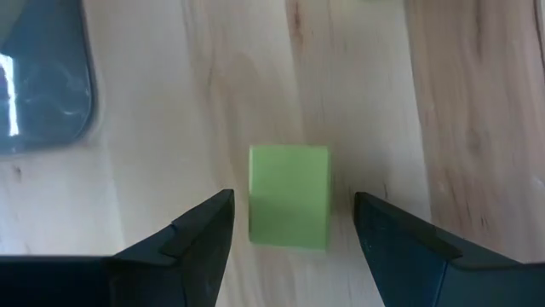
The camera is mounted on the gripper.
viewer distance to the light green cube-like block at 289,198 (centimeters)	9.5
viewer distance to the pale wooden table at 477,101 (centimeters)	10.0
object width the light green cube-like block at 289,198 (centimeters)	2.8
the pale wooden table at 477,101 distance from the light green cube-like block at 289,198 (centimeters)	7.8
